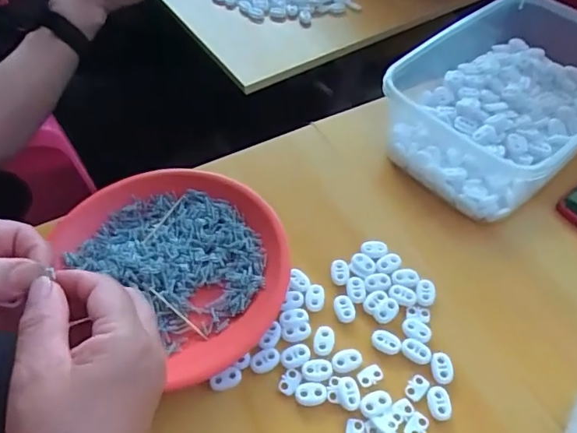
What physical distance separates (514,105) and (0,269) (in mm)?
456

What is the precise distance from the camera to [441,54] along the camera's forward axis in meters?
0.480

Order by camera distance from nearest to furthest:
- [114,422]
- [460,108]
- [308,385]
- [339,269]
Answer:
[114,422] → [308,385] → [339,269] → [460,108]

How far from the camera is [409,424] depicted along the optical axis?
1.066ft

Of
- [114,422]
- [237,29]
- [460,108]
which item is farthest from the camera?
[237,29]

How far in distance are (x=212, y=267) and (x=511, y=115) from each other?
1.062 feet

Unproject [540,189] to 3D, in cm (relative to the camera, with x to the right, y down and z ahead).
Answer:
(23.4, -2.5, 43.5)

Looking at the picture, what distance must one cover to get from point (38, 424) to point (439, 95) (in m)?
0.437

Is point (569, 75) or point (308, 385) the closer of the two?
point (308, 385)

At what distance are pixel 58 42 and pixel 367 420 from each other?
0.545 metres

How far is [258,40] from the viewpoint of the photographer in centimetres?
72.5

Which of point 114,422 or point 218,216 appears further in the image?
point 218,216

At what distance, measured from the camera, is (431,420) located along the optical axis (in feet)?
1.070

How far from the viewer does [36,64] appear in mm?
590

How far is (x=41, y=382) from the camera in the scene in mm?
219

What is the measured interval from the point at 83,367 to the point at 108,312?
3.0 centimetres

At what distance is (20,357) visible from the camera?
23.0 cm

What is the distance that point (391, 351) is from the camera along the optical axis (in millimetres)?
355

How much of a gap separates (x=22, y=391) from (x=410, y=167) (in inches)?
13.97

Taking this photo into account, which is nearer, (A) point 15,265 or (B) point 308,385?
(A) point 15,265

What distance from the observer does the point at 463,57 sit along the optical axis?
507mm

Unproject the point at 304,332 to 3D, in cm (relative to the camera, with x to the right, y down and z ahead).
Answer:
(1.2, 8.9, 36.4)

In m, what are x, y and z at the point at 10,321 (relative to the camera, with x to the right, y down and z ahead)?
(-0.164, 0.062, 0.287)
